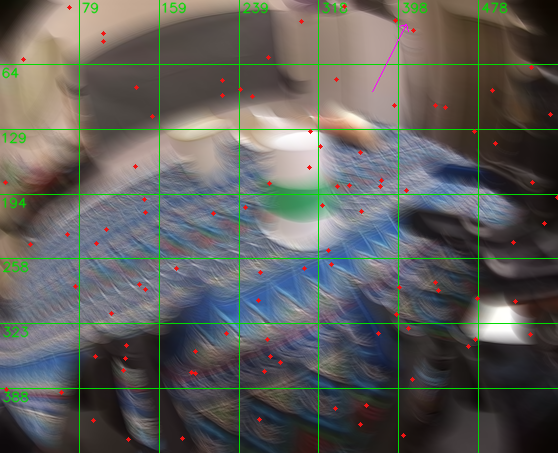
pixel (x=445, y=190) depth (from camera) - 9.6 inches
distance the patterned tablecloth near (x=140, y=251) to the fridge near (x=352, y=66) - 39.3 inches
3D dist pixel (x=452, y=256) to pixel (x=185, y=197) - 13.3 inches
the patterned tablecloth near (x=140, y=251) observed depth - 8.3 inches
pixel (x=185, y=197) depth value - 11.3 inches
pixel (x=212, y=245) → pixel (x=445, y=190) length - 12.7 inches
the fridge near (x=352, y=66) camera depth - 27.5 inches
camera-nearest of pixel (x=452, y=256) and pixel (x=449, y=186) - Pixel (x=452, y=256)
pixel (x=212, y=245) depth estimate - 8.1 inches
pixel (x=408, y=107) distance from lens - 36.0 inches
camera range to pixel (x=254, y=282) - 6.6 inches
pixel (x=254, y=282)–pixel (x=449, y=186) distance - 12.4 inches
